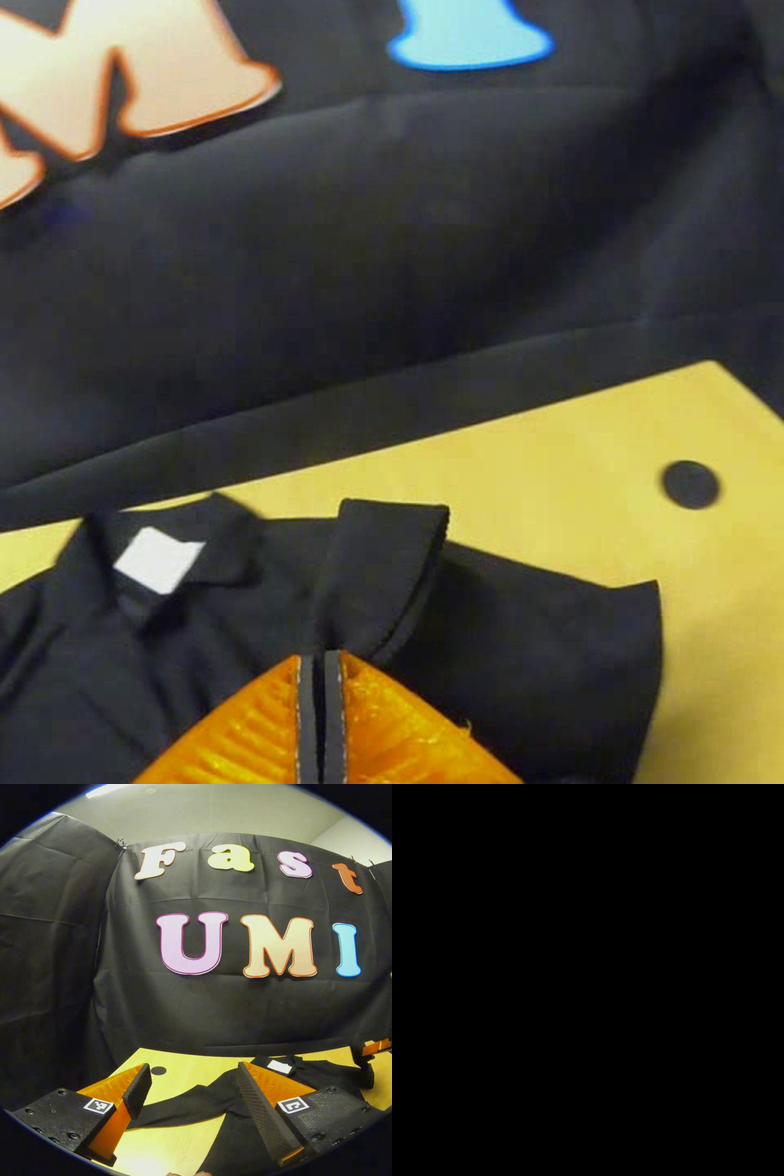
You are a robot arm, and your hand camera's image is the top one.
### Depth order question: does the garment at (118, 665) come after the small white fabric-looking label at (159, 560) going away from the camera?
No.

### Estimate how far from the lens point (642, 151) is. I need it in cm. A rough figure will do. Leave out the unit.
54

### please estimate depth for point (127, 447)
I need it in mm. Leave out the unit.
613

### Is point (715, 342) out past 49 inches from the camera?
No.

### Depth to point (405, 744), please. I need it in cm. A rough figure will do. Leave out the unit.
9

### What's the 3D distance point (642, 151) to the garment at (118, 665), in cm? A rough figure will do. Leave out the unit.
78

